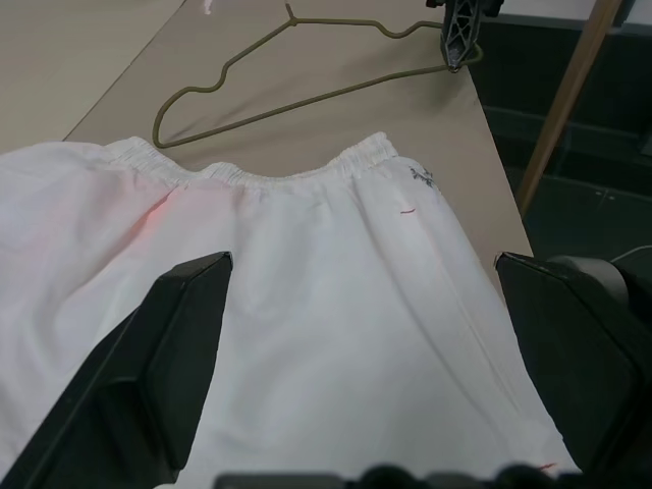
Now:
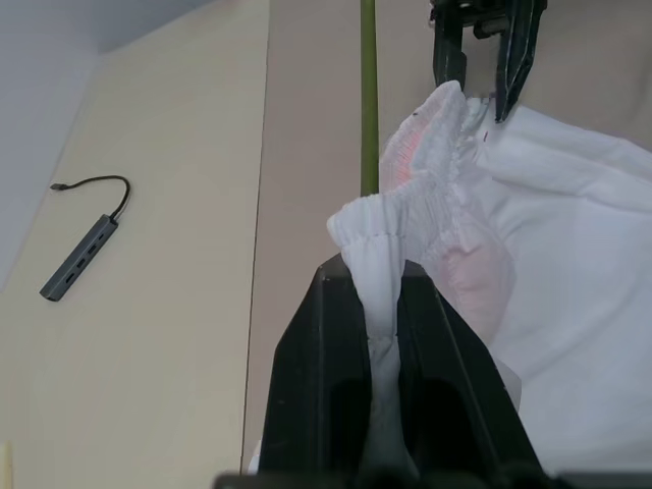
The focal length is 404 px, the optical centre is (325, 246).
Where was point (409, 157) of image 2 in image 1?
moved
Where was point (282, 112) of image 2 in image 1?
[118, 111]
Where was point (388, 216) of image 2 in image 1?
moved
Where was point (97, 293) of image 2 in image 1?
out of view
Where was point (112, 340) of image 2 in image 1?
out of view
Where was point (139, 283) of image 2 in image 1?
out of view
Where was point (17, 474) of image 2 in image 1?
out of view
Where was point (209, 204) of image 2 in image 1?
out of view
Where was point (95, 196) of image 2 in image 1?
out of view
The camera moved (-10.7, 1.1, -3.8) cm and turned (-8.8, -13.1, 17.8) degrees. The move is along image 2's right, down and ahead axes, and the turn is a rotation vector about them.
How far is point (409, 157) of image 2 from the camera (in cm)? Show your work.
In image 1: it moved, so can't triangulate
Depth by eye: about 14.4 cm
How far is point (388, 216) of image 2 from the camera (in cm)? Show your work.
In image 1: it moved, so can't triangulate
Depth by eye: about 7.6 cm
